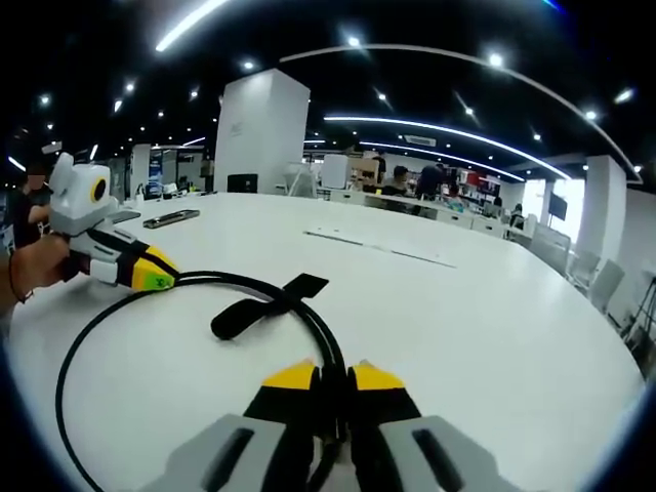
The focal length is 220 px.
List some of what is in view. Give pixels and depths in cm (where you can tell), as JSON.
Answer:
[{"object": "cable", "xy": [67, 369]}, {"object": "phone", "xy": [170, 217], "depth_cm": 45.4}, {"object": "strap", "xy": [304, 283], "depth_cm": 23.4}]

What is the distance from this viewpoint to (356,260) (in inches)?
12.28

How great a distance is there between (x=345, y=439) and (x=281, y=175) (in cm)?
322.2

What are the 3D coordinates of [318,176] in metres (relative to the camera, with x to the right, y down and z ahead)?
(-0.154, -1.035, 2.507)

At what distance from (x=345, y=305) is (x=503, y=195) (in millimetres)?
6545

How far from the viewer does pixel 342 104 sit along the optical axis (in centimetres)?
367.0

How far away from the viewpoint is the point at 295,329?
0.162 meters

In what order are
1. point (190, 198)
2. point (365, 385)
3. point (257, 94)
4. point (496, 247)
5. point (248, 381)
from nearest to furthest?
1. point (365, 385)
2. point (248, 381)
3. point (496, 247)
4. point (190, 198)
5. point (257, 94)

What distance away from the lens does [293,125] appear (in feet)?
9.251

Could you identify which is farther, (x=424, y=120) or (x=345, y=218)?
(x=424, y=120)

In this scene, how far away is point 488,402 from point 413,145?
20.722ft

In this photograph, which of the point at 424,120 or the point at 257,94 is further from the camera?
the point at 424,120

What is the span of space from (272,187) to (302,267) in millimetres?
2864

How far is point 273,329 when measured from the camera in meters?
0.159

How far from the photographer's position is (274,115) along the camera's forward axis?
2.391 meters

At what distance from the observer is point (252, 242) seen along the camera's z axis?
0.346 m

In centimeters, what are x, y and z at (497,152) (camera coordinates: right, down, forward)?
(442.2, -288.9, 387.6)

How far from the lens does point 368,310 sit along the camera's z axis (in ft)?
0.645
